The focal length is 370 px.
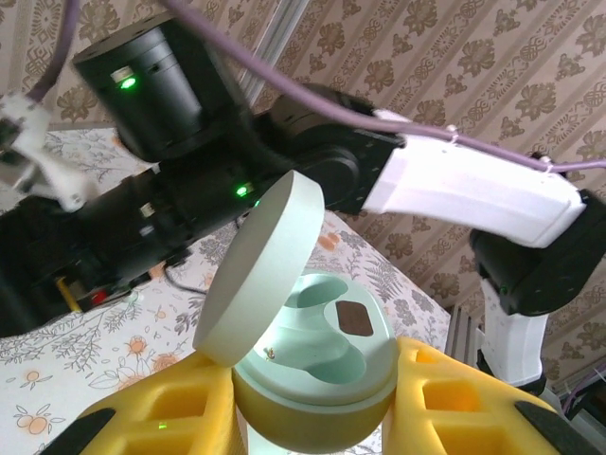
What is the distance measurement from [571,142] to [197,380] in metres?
0.841

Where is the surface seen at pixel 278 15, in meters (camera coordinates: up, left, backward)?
(0.484, 0.063, -0.836)

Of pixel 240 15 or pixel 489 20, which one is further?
pixel 240 15

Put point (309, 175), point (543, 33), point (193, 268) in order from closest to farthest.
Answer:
point (309, 175) < point (193, 268) < point (543, 33)

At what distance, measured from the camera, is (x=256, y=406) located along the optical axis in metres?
0.072

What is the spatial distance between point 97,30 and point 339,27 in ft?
1.622

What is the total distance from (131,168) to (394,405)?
607 mm

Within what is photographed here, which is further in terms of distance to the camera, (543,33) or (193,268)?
(543,33)

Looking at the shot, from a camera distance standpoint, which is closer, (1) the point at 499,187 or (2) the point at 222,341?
(2) the point at 222,341

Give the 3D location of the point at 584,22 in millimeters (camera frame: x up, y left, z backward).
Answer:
(361, -488, -642)

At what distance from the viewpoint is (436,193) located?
25.8 cm

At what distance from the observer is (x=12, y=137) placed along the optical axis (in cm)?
20.9

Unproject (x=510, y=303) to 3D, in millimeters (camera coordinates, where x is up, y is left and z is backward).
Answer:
(-72, -195, -348)

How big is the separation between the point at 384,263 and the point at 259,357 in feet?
2.543

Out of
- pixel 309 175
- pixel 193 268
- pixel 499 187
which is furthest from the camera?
pixel 193 268

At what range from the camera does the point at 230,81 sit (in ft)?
0.654

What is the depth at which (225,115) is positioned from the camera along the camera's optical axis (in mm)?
200

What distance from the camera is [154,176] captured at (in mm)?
226

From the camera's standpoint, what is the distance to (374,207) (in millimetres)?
248

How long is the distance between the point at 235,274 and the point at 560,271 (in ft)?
1.093

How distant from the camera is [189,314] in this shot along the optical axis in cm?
44.7

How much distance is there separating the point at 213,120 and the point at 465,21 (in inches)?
28.04

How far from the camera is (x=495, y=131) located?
74.2 cm
